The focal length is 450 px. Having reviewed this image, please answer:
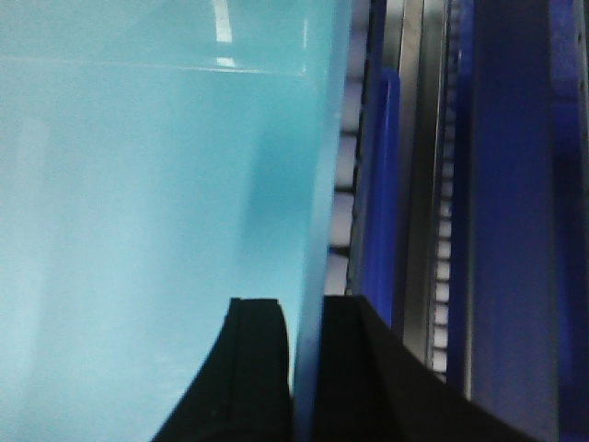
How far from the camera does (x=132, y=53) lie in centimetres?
22.1

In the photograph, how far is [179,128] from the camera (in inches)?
8.33

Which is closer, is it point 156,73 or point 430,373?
point 430,373

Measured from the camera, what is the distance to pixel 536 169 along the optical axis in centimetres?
23.2

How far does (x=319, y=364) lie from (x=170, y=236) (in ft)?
0.43

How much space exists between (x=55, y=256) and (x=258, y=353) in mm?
151

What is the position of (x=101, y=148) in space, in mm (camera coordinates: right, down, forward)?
(-88, -26, 210)

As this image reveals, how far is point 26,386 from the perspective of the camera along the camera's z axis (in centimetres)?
19.6

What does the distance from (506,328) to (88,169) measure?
202 mm

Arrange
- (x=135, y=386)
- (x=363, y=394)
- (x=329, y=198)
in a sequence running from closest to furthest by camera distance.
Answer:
1. (x=363, y=394)
2. (x=329, y=198)
3. (x=135, y=386)

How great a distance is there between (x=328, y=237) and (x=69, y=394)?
6.21 inches

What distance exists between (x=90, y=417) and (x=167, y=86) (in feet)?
0.49

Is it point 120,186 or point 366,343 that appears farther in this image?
point 120,186

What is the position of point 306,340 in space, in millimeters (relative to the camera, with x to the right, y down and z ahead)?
(2, 26, 87)

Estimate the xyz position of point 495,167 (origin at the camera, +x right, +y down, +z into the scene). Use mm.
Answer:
(102, -20, 234)

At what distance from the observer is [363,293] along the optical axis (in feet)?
0.88

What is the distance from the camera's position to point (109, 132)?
0.696 ft

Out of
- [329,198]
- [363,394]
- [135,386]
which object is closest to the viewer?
[363,394]

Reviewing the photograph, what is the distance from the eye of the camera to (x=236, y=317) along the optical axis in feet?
0.33

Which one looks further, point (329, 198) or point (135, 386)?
point (135, 386)

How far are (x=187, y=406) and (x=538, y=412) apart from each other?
18.7cm

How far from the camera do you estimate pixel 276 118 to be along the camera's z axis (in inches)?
8.57

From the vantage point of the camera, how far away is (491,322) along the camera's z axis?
0.690 feet
